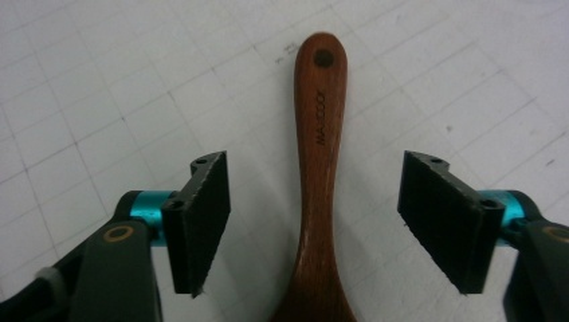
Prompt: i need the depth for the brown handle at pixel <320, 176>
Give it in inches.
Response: That's 4.6in.

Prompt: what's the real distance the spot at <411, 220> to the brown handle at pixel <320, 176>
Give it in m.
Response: Looks like 0.039m.

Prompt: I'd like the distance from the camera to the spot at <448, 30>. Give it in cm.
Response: The depth is 14.9cm.

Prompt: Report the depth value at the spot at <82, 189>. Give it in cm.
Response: Around 12.8cm.

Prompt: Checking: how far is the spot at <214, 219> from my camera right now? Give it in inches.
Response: It's 3.2in away.

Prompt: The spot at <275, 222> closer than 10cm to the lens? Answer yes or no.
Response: no

